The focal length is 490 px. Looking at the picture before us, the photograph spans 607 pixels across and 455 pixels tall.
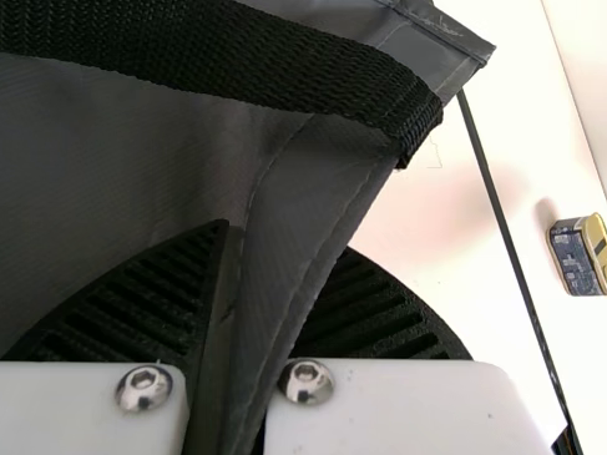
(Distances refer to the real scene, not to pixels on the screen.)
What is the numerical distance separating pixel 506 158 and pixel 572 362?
0.828ft

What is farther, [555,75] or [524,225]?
[555,75]

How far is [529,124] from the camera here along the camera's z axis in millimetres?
623

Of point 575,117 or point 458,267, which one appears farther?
point 575,117

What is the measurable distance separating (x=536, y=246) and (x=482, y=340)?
163 millimetres

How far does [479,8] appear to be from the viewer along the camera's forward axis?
598 millimetres

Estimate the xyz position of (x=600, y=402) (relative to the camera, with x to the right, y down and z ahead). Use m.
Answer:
(0.361, 0.212, 0.615)

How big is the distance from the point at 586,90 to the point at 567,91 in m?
0.03

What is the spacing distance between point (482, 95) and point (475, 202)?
0.14 m

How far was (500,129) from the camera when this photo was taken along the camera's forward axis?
578mm

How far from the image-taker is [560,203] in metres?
0.64

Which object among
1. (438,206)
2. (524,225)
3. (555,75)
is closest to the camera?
(438,206)

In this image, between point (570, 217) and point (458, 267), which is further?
point (570, 217)

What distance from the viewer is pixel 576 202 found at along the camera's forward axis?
66.7 centimetres

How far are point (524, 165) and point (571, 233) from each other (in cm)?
9.6

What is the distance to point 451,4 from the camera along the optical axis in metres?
0.56

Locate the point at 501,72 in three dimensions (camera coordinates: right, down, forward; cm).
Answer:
(25.0, -19.5, 60.4)

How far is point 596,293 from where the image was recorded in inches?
23.07

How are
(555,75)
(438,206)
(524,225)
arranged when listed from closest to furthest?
(438,206) → (524,225) → (555,75)

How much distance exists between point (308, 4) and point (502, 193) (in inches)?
15.37

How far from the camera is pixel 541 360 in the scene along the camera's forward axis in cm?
54.9

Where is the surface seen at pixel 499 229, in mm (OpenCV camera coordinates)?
(215, 2, 540)

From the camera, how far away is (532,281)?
56.5 cm
